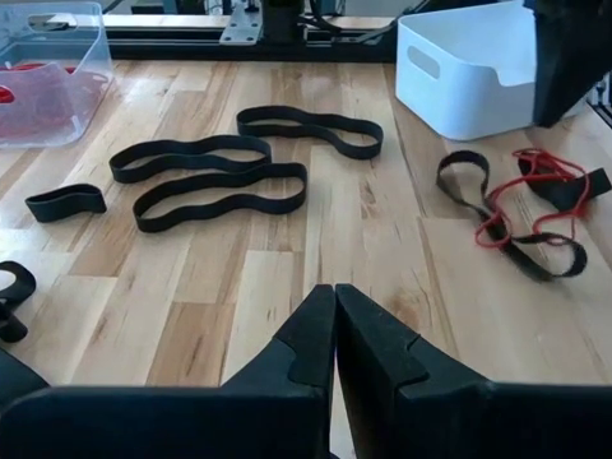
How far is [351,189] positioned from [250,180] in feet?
0.291

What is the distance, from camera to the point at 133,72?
1.747 ft

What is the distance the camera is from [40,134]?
15.70 inches

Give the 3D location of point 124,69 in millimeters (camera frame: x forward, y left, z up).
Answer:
(536, 238, 210)

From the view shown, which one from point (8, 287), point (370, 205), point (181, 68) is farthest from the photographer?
point (181, 68)

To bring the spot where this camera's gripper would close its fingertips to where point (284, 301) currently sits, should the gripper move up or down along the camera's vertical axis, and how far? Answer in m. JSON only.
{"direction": "down", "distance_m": 0.028}

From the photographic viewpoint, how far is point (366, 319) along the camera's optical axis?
82 millimetres

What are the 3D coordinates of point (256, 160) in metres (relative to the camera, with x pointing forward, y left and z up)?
(0.370, 0.044, 0.062)

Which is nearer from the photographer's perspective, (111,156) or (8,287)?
(8,287)

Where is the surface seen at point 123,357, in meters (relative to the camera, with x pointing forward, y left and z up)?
(0.246, 0.110, -0.077)

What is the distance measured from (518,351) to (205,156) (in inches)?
11.41

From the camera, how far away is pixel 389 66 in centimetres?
54.4

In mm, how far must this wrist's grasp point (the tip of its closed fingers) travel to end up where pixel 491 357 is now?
181

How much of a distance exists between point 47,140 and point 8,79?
6.7 centimetres

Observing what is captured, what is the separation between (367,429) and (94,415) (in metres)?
0.053

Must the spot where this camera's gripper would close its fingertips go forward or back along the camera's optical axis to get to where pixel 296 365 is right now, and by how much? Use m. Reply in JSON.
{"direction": "back", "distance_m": 0.047}

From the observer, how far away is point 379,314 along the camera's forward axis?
0.278 ft

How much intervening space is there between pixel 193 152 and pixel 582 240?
0.339 meters

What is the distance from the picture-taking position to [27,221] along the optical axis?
33.0cm

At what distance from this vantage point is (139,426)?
1.37 inches

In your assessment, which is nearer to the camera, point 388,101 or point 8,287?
point 8,287

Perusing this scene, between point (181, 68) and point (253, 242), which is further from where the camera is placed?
point (181, 68)

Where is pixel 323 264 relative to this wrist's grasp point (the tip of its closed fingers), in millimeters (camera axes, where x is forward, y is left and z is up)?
(190, -4, -5)

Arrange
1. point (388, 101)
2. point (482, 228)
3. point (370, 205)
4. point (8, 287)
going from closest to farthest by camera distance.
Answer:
point (8, 287), point (482, 228), point (370, 205), point (388, 101)

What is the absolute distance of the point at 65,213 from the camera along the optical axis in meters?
0.330

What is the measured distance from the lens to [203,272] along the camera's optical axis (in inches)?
11.57

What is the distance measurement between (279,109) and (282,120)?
1.2 cm
